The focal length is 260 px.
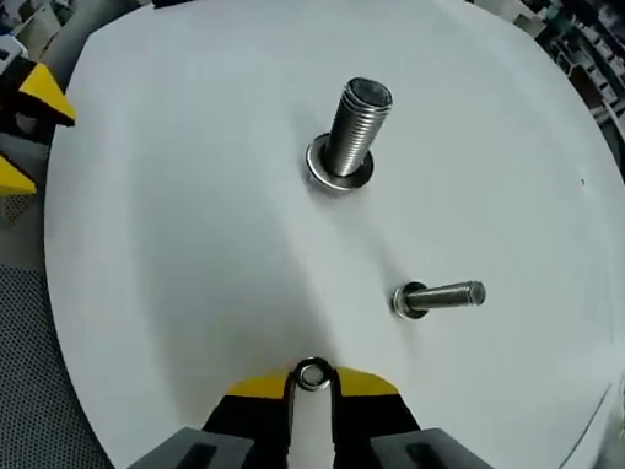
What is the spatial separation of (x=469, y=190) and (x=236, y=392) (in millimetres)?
189

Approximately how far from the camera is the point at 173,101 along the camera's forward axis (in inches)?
6.13

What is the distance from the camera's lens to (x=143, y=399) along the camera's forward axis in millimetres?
101

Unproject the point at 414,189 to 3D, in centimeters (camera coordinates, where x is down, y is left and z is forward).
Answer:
(-3.0, -6.5, 15.6)

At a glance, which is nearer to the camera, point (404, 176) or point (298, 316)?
point (298, 316)

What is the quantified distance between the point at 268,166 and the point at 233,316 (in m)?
0.09

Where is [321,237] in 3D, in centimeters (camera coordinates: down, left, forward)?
(0.2, -0.5, 14.0)

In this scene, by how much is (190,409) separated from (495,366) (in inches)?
7.81

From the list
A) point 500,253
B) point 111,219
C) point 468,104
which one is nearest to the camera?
point 111,219

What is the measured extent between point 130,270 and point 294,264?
95 millimetres

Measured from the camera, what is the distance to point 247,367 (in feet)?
0.38

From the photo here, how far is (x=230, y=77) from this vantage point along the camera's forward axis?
166 millimetres

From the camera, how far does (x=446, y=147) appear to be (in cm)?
17.2

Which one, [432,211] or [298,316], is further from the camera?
[432,211]

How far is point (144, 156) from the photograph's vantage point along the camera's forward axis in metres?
0.14

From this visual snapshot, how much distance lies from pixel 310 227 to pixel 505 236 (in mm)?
151

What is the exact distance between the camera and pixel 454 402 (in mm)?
122

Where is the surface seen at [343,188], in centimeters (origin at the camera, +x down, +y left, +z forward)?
(-2.4, -1.6, 13.4)

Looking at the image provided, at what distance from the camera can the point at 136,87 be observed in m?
0.16

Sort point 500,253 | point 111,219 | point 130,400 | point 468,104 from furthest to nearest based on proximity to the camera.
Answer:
1. point 468,104
2. point 500,253
3. point 111,219
4. point 130,400

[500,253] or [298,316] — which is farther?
[500,253]

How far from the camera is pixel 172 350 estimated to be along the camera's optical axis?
0.11 m

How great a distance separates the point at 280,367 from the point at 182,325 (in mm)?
56
